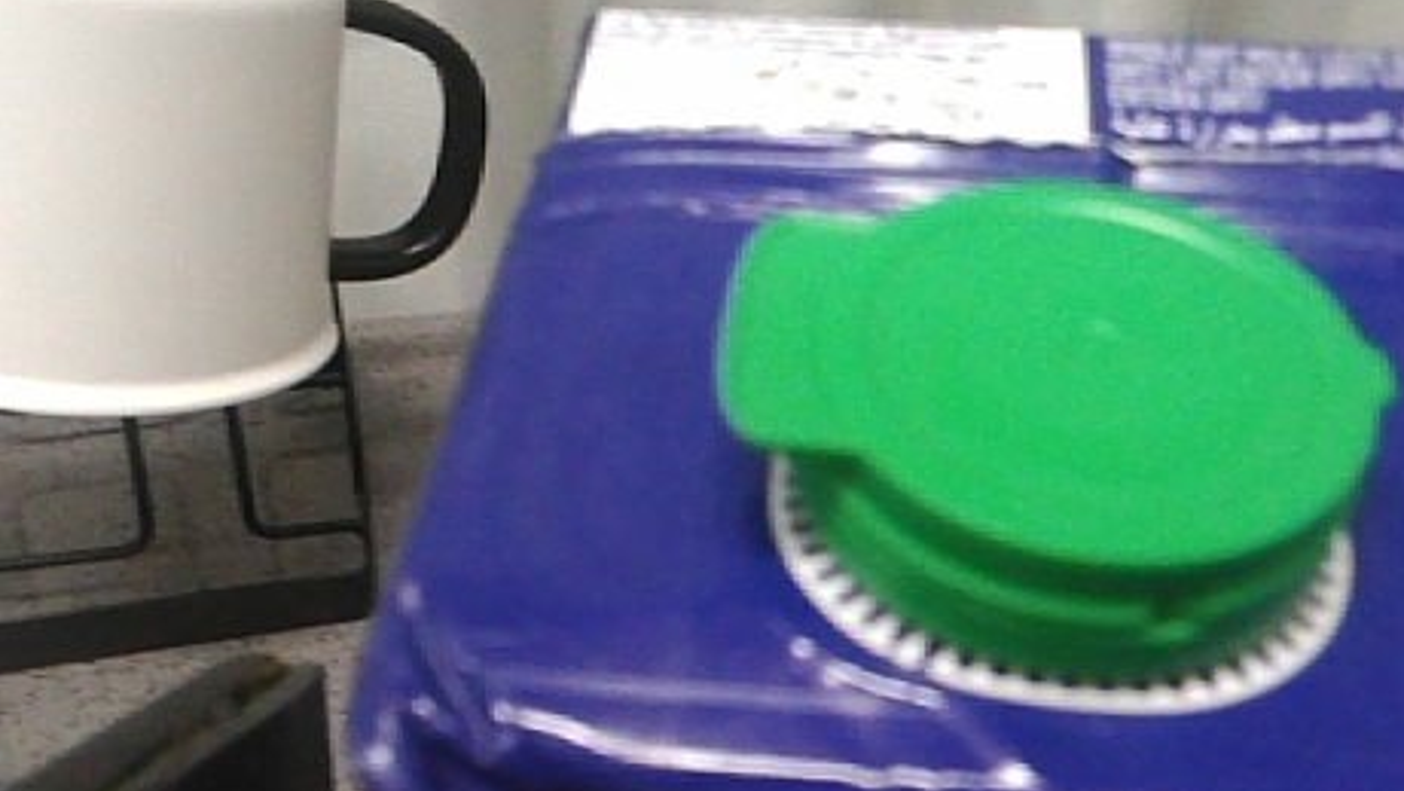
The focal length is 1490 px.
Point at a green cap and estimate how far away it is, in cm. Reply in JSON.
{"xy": [1069, 410], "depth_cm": 7.3}
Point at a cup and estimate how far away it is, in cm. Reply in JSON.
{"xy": [120, 50], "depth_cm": 26.9}
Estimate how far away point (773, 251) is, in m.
0.08
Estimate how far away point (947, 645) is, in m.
0.07
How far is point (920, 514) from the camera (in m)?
0.07
